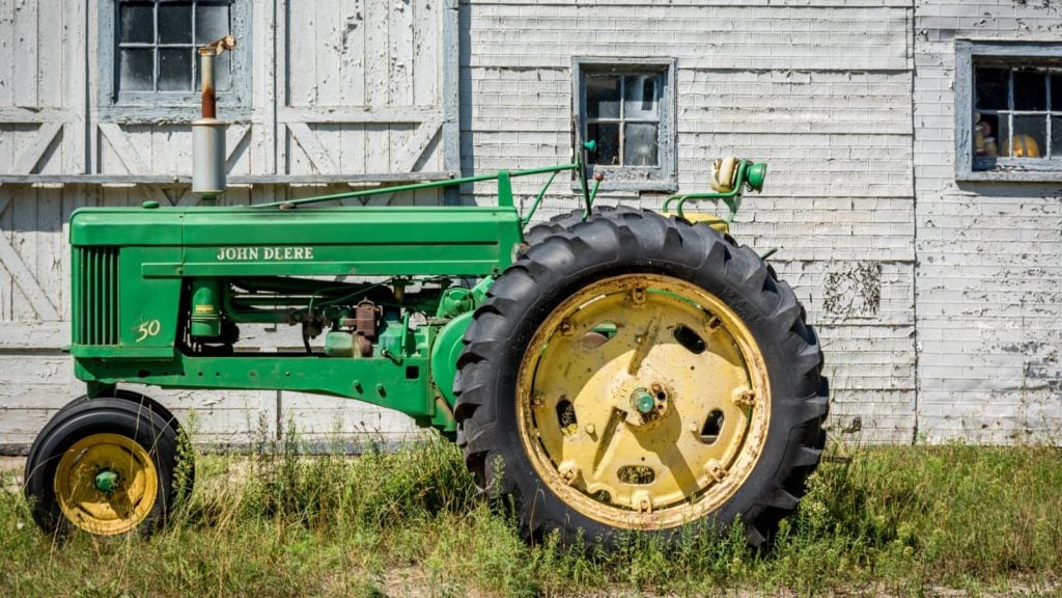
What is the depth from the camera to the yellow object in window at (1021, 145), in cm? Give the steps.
Edges: (1007, 148), (1039, 148)
True span across the line of sight ≈ 24.1 cm
Span in pixels = 1039 - 1007 = 32 px
Focal length ≈ 1190 px
Depth = focal length * true span / span in pixels = 1190 * 24.1 / 32 = 896.2 cm
